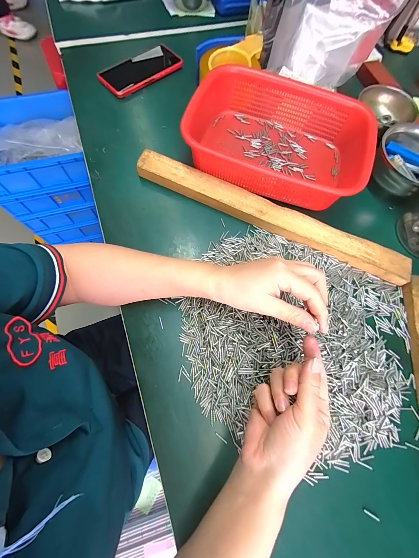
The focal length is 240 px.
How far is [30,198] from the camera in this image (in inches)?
30.77

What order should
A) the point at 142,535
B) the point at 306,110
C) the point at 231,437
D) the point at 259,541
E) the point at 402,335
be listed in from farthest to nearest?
the point at 142,535 → the point at 306,110 → the point at 402,335 → the point at 231,437 → the point at 259,541

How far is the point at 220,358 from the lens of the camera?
29.9cm

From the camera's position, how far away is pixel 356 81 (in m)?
0.530

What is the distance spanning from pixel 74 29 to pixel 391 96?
77.8 centimetres

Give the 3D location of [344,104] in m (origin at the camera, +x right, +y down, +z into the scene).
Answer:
(0.222, -0.288, 0.387)

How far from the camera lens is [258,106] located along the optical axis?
438 mm

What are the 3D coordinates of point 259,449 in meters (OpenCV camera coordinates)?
(0.047, 0.157, 0.217)

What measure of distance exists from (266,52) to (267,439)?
657 millimetres

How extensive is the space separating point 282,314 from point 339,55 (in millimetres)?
514

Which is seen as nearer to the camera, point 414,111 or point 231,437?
point 231,437

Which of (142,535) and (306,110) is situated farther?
(142,535)

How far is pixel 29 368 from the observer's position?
0.220m

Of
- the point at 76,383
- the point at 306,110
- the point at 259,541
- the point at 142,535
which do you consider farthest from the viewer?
the point at 142,535

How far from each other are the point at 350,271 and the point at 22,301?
1.392 feet

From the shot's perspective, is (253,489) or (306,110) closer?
(253,489)

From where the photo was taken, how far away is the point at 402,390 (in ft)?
1.010

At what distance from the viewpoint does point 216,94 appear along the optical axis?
0.410 m

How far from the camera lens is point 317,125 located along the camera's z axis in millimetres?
432

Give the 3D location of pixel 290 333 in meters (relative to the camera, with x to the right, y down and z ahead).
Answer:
(0.103, 0.069, 0.299)

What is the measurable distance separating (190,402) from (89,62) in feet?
2.226

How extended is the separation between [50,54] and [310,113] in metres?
1.076

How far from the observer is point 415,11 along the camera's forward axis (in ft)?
1.648
